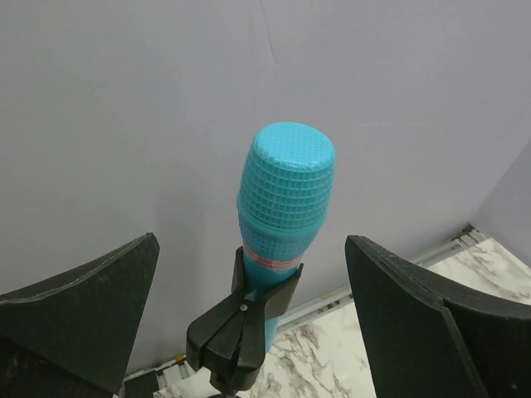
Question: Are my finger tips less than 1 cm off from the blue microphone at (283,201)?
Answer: No

